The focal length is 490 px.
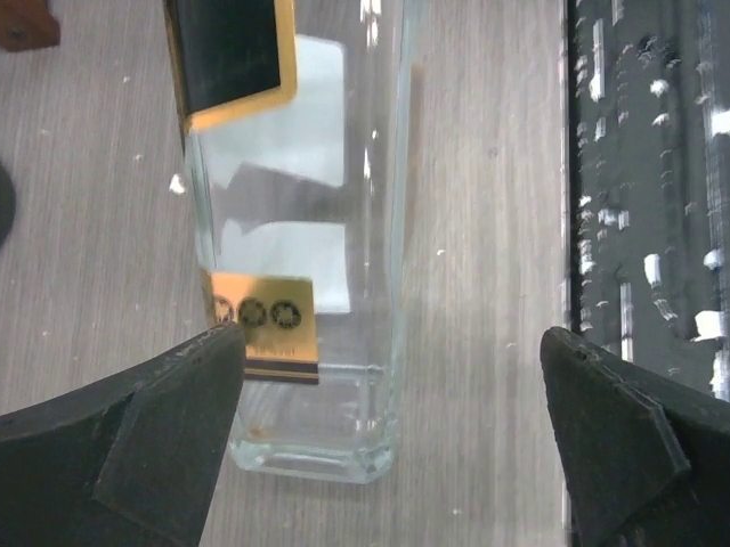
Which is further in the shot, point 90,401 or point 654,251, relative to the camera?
point 654,251

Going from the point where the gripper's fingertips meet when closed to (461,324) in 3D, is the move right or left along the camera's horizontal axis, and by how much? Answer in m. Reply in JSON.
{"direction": "right", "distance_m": 0.036}

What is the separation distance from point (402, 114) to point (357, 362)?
12.1cm

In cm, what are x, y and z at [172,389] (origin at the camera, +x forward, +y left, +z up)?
(10.7, 4.0, -2.4)

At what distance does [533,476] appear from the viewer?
0.21 m

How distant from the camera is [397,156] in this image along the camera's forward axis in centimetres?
23.5

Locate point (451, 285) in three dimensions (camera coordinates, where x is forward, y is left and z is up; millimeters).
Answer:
(226, -40, -6)

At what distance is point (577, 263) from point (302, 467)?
15.4 cm

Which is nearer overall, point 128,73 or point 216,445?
point 216,445

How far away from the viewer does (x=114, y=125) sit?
266mm

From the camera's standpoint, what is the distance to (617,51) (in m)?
0.23

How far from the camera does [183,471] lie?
110 mm

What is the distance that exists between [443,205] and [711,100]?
135 millimetres

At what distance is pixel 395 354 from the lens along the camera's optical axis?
22.5 cm

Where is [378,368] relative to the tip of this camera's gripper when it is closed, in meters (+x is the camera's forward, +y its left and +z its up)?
(0.074, 0.002, -0.024)

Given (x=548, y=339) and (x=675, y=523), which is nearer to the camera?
(x=675, y=523)

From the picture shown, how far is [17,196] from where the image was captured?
26.7 centimetres

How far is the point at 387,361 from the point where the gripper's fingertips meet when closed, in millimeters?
78

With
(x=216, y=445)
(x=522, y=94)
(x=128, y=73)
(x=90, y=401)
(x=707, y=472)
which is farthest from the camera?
(x=128, y=73)

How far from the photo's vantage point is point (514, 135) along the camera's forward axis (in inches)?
9.16

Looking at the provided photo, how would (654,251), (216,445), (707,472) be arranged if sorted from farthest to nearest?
(654,251) → (216,445) → (707,472)

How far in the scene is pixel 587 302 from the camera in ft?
0.70

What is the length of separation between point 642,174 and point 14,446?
242 millimetres

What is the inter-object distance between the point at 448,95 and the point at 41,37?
218mm

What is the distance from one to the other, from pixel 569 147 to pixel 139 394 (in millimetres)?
210

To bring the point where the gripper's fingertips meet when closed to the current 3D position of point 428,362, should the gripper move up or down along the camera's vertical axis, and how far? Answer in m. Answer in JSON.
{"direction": "down", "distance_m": 0.022}

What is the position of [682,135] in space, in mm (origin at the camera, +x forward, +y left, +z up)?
(219, -148, 65)
